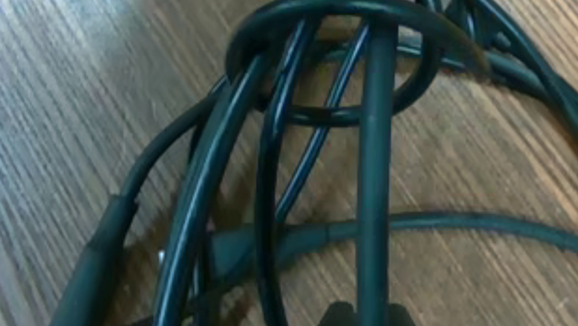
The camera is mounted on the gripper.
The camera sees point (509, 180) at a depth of 0.156m.
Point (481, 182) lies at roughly 0.156m from the camera.
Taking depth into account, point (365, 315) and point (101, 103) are 0.110m apart.
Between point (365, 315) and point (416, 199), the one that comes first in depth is point (365, 315).
